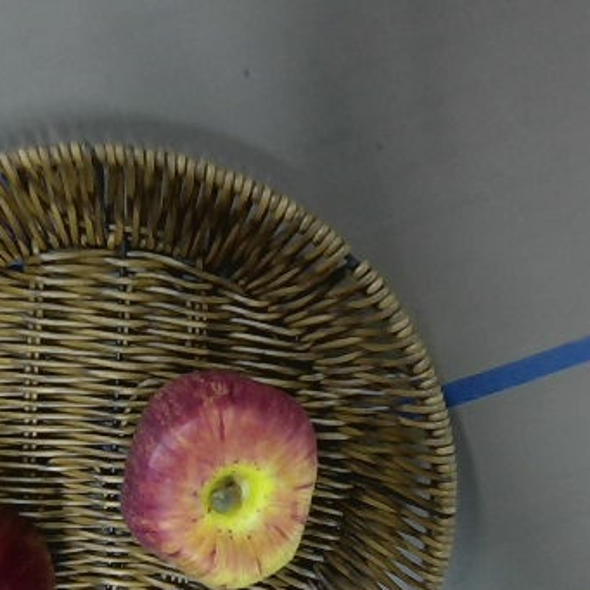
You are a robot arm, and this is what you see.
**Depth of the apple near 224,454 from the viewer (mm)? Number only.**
252

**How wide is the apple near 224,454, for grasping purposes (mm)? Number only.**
61

